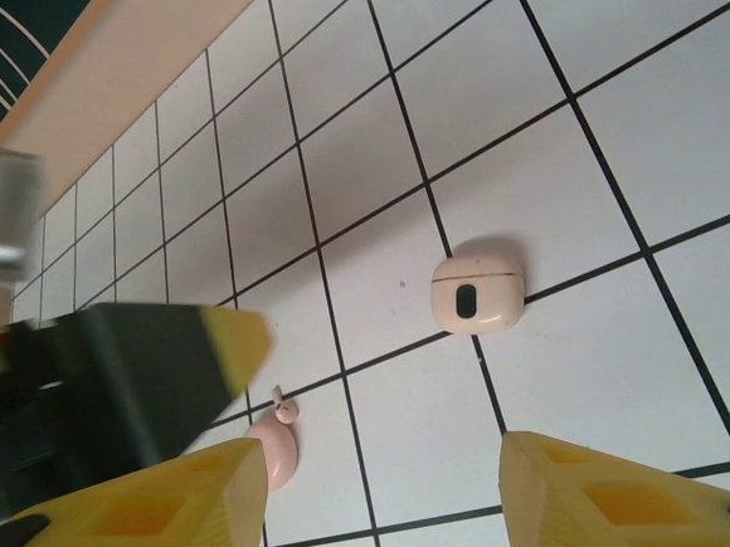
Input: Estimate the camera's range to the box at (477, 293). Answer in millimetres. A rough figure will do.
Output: 267
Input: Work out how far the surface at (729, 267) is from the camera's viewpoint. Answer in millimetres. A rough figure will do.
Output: 220
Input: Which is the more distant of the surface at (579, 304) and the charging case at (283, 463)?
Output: charging case at (283, 463)
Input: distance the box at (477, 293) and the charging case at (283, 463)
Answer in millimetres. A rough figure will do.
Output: 183
